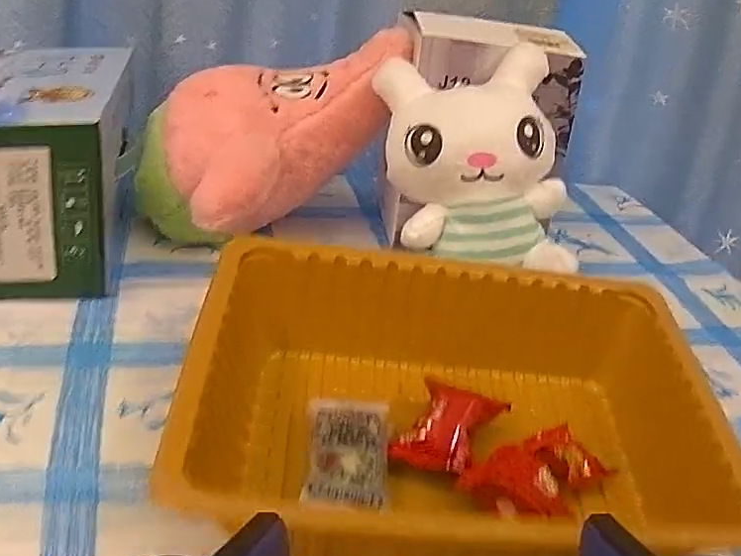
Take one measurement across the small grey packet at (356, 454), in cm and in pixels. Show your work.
Physical span ~ 3.9 cm
Opposite edges: (308, 450), (386, 457)
Apparent span = sqrt((386 - 308)**2 + (457 - 450)**2) = 78 px
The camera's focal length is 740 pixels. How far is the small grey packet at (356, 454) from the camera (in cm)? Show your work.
Distance from the camera = focal length * physical span / apparent span = 740 * 3.9 / 78 = 37.0 cm
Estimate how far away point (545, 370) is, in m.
0.474
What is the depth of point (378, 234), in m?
0.627
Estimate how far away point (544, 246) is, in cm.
52.3
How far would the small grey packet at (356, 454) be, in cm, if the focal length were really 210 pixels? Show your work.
Distance from the camera = focal length * physical span / apparent span = 210 * 3.9 / 78 = 10.5 cm
